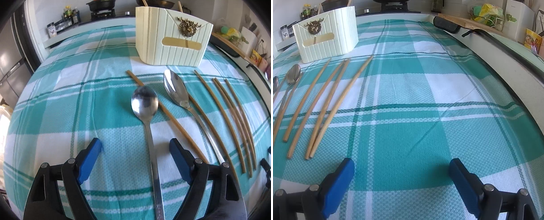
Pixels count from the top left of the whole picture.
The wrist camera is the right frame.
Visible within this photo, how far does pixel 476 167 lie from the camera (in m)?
0.110

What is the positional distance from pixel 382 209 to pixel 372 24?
2.526ft

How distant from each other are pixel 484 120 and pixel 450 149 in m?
0.065

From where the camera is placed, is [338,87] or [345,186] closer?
[345,186]

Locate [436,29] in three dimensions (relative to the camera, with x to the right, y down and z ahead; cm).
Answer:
(13.1, -36.7, 53.8)

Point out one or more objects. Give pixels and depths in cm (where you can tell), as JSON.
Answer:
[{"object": "cutting board", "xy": [467, 20]}, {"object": "holder", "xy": [327, 33], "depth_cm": 24.9}, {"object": "chopsticks", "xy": [338, 105], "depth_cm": 16.3}]

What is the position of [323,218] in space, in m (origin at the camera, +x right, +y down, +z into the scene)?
(-0.039, 0.050, 0.039)

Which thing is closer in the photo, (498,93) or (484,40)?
(498,93)

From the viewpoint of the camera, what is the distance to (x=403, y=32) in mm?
448

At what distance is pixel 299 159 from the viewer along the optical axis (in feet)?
0.339

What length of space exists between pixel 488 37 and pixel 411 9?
1.113 m

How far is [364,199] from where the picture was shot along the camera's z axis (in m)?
0.087

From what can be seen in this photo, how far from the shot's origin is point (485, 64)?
0.869 feet

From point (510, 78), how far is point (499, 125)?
10.9 cm

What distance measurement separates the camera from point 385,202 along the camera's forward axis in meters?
0.087

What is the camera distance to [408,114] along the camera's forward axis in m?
0.156

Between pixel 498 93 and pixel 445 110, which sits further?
pixel 498 93

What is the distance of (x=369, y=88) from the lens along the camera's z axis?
19.1 cm
